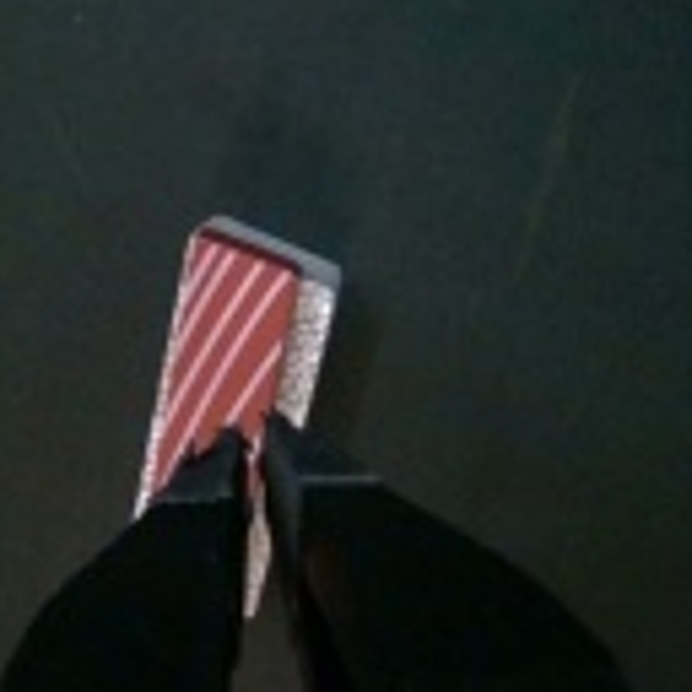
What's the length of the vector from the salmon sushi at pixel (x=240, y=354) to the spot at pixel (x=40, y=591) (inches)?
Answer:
Just about 4.0in.
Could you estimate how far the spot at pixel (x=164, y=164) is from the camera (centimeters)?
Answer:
Depth: 22.1cm.
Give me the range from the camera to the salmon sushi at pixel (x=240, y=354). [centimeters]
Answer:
20.3cm.
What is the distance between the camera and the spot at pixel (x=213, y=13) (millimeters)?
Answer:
Maybe 213mm.
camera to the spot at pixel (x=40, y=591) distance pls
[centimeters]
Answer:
That's 25.1cm.
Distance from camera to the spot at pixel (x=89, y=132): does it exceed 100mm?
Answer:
yes
